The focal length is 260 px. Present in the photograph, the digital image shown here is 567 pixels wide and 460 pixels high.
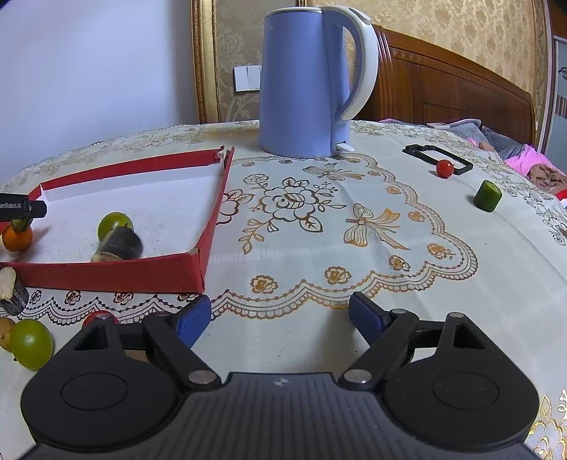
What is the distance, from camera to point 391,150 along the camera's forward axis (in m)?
0.411

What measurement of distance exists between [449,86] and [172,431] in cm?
140.3

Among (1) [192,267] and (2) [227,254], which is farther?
(2) [227,254]

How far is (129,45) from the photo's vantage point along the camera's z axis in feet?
2.045

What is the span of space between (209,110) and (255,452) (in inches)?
35.07

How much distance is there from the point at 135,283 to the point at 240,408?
144 mm

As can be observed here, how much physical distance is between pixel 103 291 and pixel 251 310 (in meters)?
0.114

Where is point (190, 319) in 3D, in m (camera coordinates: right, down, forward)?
(-0.038, 0.035, 0.104)

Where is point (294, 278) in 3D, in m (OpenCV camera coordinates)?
(0.010, 0.029, 0.181)

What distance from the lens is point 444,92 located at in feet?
3.000

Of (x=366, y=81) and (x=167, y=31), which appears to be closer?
(x=366, y=81)

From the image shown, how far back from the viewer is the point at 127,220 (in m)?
0.200

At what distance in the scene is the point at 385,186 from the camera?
0.955 feet

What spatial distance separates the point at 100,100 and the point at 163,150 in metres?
0.601

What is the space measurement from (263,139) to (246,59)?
54.1 centimetres

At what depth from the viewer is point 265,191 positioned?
0.281 metres

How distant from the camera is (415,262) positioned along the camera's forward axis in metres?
0.190

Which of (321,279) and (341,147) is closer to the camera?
(321,279)

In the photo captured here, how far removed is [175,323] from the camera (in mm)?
92

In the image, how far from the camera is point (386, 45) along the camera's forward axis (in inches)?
30.41

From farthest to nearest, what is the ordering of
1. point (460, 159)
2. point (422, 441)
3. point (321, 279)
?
point (460, 159) → point (321, 279) → point (422, 441)

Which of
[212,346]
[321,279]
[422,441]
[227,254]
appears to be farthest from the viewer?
[227,254]

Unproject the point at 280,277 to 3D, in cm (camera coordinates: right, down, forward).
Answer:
(0.0, 2.8, 18.2)
